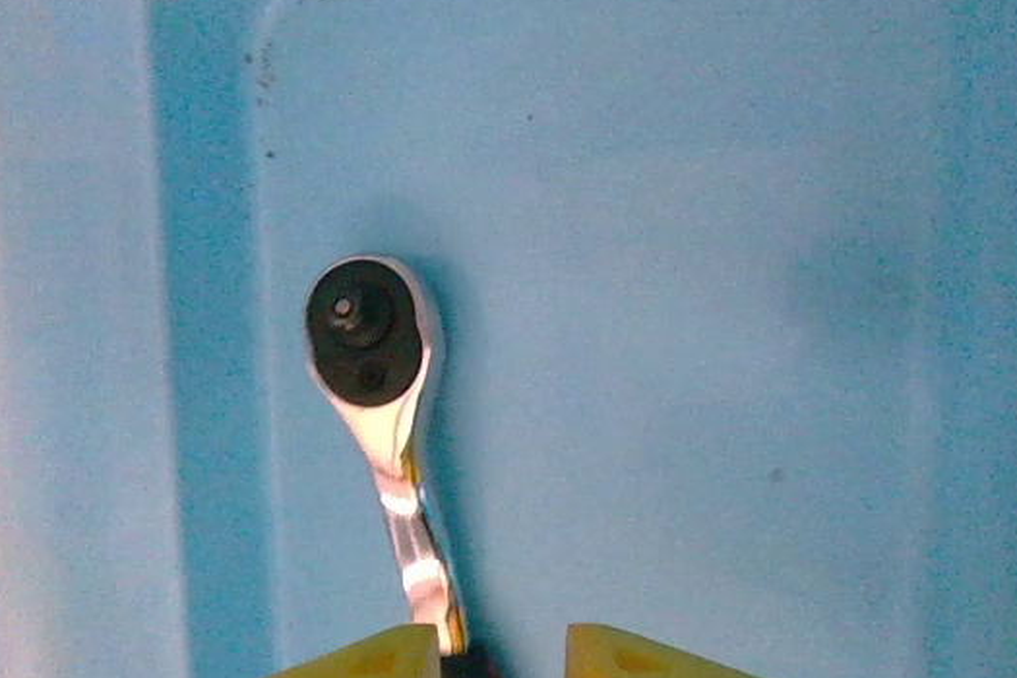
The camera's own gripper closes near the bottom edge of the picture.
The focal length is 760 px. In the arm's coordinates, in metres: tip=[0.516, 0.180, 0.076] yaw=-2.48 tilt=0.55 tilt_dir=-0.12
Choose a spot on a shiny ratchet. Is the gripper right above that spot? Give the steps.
Shiny ratchet: pixel (367, 347)
Where the gripper would land: (625, 535)
Gap right in the picture ≈ -0.047 m
Gap up in the picture ≈ 0.038 m
Picture right, in the arm's axes = (cos(yaw), sin(yaw)) = (cos(-2.48), sin(-2.48)) = (-0.789, -0.614)
Picture up, in the arm's axes = (-sin(yaw), cos(yaw)) = (0.614, -0.789)
Move = gap right · picture right + gap up · picture up = -0.047 · (-0.789, -0.614) + 0.038 · (0.614, -0.789) = (0.060, -0.001) m
Target = tip + move = (0.516, 0.180) + (0.060, -0.001) = (0.576, 0.179) m
Distance to move = √(0.060² + (-0.001)²) = 0.060 m
Lined up (within 0.02 m)? 0.060 ≥ 0.02, so no
